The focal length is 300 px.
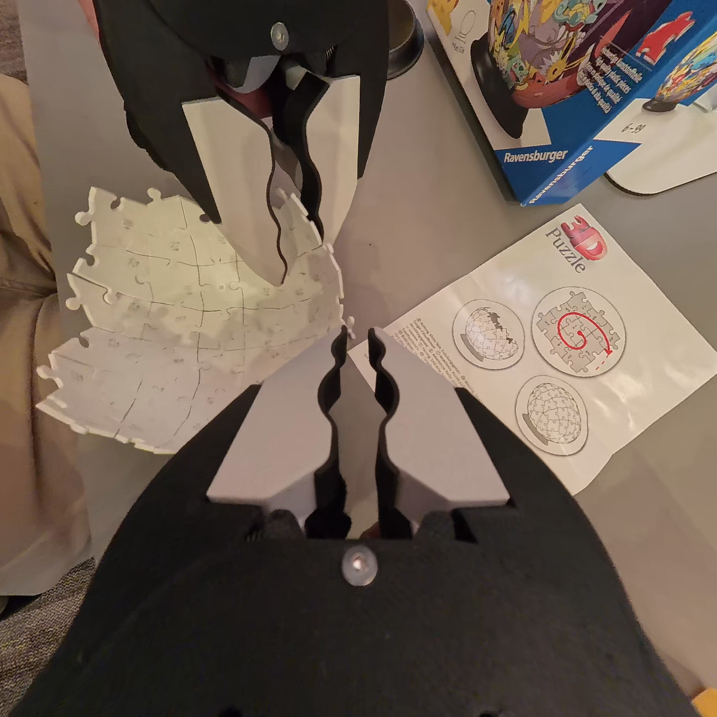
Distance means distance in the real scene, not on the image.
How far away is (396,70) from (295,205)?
205 mm

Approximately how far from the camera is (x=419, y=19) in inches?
10.33

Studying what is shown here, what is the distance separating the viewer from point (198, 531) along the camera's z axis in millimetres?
58

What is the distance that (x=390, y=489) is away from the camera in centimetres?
7.3

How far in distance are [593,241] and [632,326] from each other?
68 mm

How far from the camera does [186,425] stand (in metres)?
0.148

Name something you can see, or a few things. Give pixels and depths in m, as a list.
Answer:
- shell [167, 310]: 0.175 m
- metal tin [403, 46]: 0.241 m
- printed instruction sheet [543, 349]: 0.205 m
- blue puzzle box [562, 116]: 0.175 m

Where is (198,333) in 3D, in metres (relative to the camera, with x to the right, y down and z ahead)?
(-0.097, -0.015, 0.182)

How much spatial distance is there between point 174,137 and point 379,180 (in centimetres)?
16.5

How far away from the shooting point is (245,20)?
0.086 m

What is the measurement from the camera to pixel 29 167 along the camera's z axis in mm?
250

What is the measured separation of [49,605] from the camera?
772 millimetres

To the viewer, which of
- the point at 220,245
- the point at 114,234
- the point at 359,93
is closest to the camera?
the point at 359,93

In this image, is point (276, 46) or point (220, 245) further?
point (220, 245)

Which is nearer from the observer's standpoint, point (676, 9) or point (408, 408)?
point (408, 408)

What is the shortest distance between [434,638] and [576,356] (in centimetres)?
21.6

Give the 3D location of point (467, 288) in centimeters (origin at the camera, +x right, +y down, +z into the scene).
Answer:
(7.7, -5.0, 21.3)

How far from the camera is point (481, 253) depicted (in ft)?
0.719
